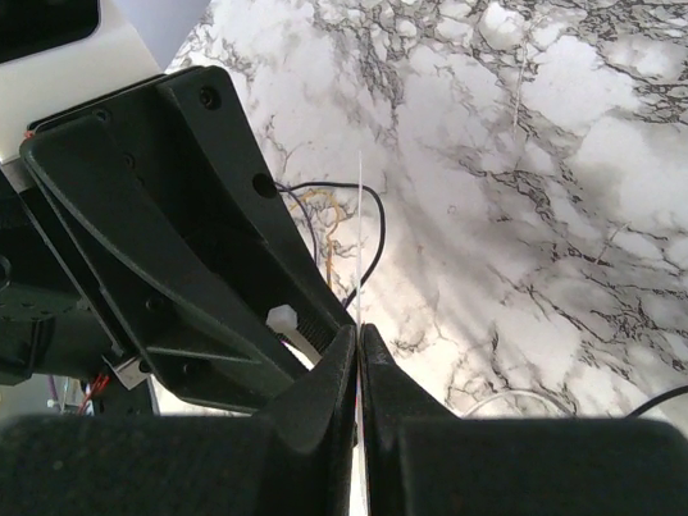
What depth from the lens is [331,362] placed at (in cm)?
11.0

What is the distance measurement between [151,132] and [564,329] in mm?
183

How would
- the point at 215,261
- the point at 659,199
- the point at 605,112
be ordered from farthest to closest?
the point at 605,112, the point at 659,199, the point at 215,261

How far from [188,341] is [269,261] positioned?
0.036m

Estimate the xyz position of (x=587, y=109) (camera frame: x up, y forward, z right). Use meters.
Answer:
(0.073, 0.241, 0.119)

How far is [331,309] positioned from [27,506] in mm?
131

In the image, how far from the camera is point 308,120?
1.273ft

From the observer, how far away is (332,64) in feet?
1.275

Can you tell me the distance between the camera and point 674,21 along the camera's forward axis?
226mm

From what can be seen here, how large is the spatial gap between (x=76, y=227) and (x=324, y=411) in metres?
0.100

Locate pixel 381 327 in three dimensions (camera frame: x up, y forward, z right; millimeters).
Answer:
(-40, 286, 21)

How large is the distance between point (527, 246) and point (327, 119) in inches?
7.57

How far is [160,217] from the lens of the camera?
150 mm

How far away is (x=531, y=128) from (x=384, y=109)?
4.29 inches

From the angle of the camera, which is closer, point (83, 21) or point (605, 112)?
point (83, 21)

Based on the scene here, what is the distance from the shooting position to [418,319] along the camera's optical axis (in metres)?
0.271

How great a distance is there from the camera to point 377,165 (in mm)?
326

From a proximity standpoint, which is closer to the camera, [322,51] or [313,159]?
[313,159]

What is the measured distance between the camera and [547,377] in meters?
0.217

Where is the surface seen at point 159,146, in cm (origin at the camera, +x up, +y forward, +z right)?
(3.6, 16.8, -6.0)

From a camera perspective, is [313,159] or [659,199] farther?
[313,159]

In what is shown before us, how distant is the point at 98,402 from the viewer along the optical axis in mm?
449

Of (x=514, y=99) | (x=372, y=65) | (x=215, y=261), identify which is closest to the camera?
(x=215, y=261)
